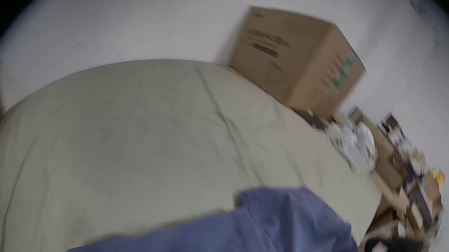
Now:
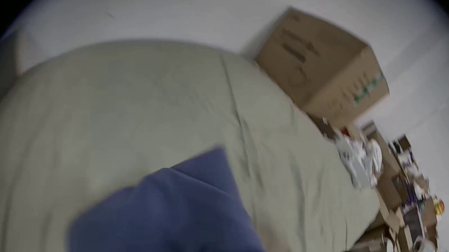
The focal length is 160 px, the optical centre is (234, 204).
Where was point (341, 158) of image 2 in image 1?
[334, 146]
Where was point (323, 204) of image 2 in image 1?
[328, 192]
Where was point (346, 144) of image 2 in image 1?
[336, 132]
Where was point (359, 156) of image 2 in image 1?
[352, 141]
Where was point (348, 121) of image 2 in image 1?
[333, 109]
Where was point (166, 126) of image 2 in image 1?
[150, 137]
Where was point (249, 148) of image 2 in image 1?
[241, 147]
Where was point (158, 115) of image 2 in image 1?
[141, 128]
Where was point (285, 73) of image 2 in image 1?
[262, 73]
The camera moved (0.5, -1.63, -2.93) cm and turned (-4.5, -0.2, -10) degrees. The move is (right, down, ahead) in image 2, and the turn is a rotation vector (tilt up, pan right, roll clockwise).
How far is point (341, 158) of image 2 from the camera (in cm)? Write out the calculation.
Same point in image 1: (334, 146)
Lens distortion: too large to triangulate
Estimated depth ≈ 61.3 cm
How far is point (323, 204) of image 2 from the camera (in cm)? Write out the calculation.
Same point in image 1: (328, 192)
Lens distortion: too large to triangulate
Estimated depth ≈ 40.0 cm
